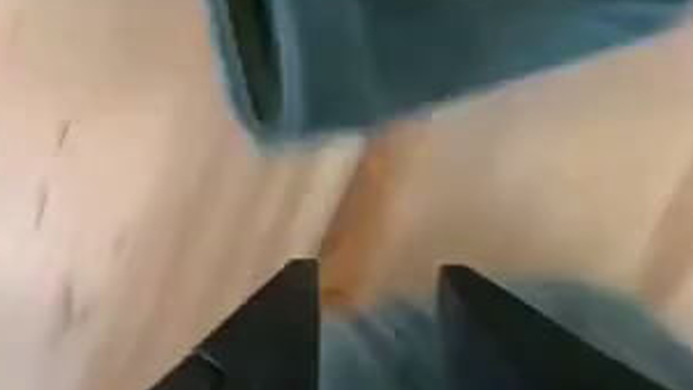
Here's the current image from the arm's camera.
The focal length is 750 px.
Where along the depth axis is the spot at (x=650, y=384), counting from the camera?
Around 2.9 inches.

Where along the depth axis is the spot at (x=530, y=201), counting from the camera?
Around 8.1 inches.

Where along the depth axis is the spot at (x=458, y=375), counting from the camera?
Around 3.8 inches.

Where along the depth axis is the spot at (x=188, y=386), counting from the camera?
Around 2.6 inches.

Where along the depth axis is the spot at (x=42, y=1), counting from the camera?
Around 5.8 inches.

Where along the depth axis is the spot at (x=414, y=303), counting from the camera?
Around 8.0 inches.

